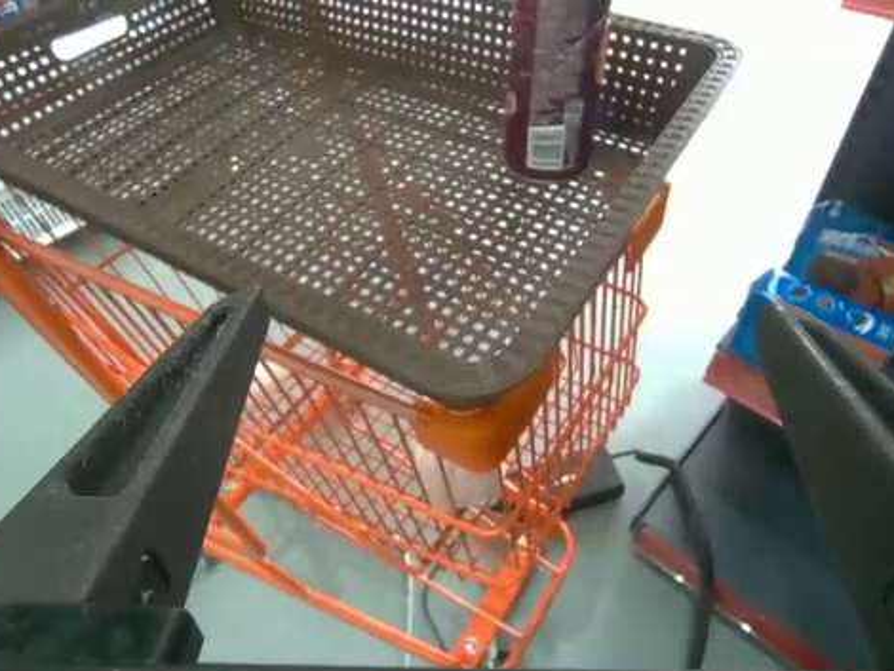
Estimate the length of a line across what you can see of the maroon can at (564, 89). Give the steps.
Actual size ≈ 5.7 cm
Endpoints: (510, 85), (597, 92)
Size in pixels = √((597 - 510)² + (92 - 85)²) = 87 px
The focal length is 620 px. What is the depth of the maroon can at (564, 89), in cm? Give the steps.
Distance = focal length · actual size / size in pixels = 620 · 5.7 / 87 = 40.6 cm
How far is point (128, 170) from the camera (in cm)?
49.3
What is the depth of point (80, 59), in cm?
54.8
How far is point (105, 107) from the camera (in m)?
0.553
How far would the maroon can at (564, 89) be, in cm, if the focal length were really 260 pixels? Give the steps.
Distance = focal length · actual size / size in pixels = 260 · 5.7 / 87 = 17.0 cm
